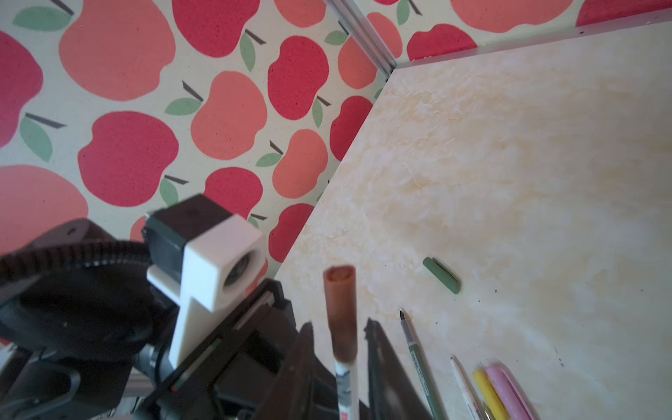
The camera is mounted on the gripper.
<question>Which word wrongly describes where the brown pen cap seen at (x=339, y=276) is relative to the white pen seen at (x=467, y=396), left or right? Answer in JSON.</question>
<answer>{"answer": "right"}</answer>
<question>Sweeping across the image from its right edge, which of the brown pen cap seen at (x=339, y=276) or the white pen seen at (x=467, y=396) would the gripper draw level with first? Answer in JSON.</question>
<answer>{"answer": "the white pen"}</answer>
<question>If the only one of the white pen seen at (x=467, y=396) and the brown pen cap seen at (x=339, y=276) left unmoved is the one nearest the lens, is the brown pen cap seen at (x=339, y=276) left unmoved? Answer in JSON.</question>
<answer>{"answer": "yes"}</answer>
<question>If this photo were turned upside down, which would then appear lower in it: the green pen seen at (x=421, y=366) or the brown pen cap seen at (x=339, y=276)? Answer in JSON.</question>
<answer>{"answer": "the brown pen cap"}</answer>
<question>If they were exactly equal in size, which would fill more of the frame: the green pen seen at (x=421, y=366) or the brown pen cap seen at (x=339, y=276)? Answer in JSON.</question>
<answer>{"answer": "the brown pen cap"}</answer>
<question>Splitting the photo into two halves along a vertical line through the gripper, is the green pen seen at (x=421, y=366) missing from the left or right part? Answer in JSON.</question>
<answer>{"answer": "left"}</answer>
